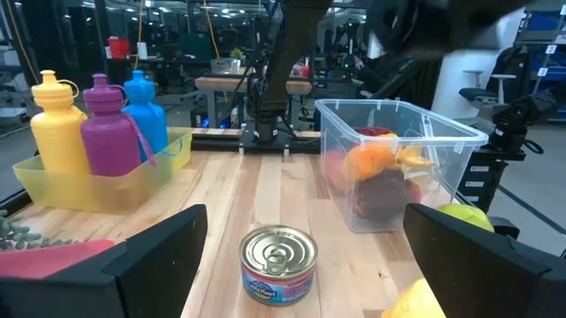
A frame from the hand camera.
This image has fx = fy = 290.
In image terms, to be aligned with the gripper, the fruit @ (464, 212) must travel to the left.
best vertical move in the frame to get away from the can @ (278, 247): up
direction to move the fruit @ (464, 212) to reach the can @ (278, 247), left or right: left
